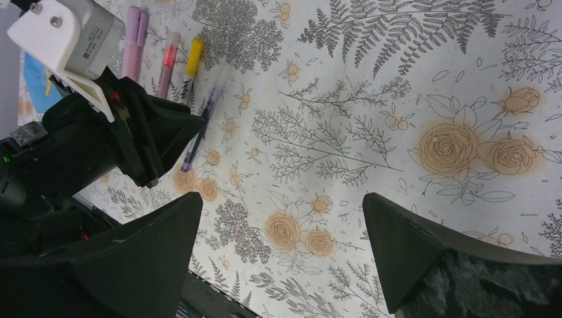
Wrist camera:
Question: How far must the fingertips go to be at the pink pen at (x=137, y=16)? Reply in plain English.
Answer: The pink pen at (x=137, y=16) is located 341 mm from the end effector's fingertips.

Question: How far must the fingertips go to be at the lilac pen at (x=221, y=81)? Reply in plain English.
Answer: The lilac pen at (x=221, y=81) is located 214 mm from the end effector's fingertips.

